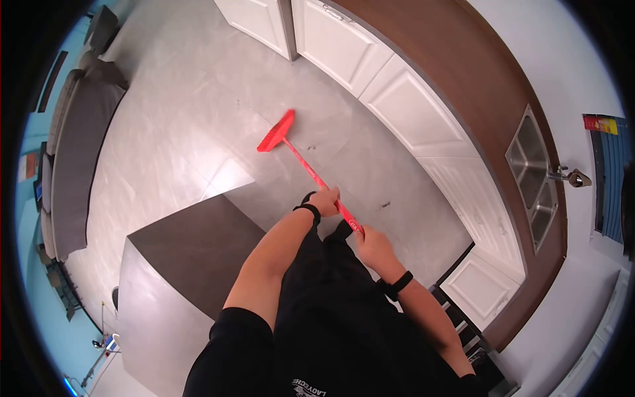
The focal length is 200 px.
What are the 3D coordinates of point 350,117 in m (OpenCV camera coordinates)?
(0.164, -0.607, 1.234)

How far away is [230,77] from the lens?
1130 millimetres

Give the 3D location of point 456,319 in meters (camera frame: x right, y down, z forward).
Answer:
(0.934, 0.785, 1.082)

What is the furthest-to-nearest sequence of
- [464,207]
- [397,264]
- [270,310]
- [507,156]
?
[464,207]
[507,156]
[397,264]
[270,310]

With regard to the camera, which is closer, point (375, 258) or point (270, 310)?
point (270, 310)

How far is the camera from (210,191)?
51.41 inches

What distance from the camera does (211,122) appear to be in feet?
3.914

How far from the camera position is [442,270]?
5.286ft

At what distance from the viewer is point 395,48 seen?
46.1 centimetres

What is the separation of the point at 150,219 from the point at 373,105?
6.347 ft

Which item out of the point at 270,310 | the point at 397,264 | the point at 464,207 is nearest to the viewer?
the point at 270,310

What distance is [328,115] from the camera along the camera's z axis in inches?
48.84

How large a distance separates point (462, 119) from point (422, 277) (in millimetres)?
1439

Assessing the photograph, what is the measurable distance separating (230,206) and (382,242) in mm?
1081

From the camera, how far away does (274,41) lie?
95.1 centimetres

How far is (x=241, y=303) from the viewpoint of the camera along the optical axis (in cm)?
24.7

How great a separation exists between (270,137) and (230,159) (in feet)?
1.119

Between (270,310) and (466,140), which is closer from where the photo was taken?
(270,310)

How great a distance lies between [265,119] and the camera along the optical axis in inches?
47.63

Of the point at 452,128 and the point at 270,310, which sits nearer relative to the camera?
the point at 270,310

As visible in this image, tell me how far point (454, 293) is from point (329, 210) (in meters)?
1.446

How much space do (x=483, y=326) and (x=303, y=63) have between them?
7.043 feet

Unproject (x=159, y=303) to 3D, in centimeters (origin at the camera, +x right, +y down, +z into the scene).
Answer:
(-57.9, 32.5, 47.3)
